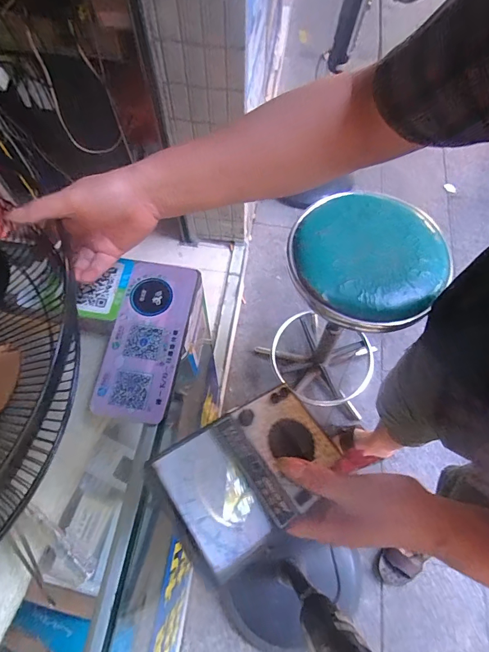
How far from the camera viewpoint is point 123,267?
51.0 centimetres

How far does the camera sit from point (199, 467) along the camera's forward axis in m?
0.335

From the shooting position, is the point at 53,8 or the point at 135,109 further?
the point at 135,109

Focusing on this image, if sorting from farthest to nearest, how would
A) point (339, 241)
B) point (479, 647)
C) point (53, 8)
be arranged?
point (479, 647) → point (53, 8) → point (339, 241)

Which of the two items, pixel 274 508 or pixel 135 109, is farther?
pixel 135 109

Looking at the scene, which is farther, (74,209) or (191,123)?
(191,123)

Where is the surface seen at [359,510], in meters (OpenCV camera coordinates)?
(0.098, 0.157, 0.335)

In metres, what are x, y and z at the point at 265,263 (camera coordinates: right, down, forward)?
(0.091, -0.277, 1.750)

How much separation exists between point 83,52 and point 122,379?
3.434ft

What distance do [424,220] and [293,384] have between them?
748mm

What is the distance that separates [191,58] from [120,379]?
926 millimetres

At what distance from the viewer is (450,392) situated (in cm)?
60.1

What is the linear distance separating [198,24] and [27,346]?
2.957 ft

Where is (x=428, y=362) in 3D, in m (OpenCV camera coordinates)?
(0.311, 0.062, 0.665)

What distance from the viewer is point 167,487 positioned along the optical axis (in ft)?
1.060

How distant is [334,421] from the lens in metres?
1.387

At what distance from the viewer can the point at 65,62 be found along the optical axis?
1148 millimetres

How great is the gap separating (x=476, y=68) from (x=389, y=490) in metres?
0.338

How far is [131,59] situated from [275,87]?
134.9 cm

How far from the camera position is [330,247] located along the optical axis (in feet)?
2.519

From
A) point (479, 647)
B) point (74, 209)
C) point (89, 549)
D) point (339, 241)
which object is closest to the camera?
point (74, 209)

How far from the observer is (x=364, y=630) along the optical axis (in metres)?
1.142

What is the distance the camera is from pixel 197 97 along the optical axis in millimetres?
1103
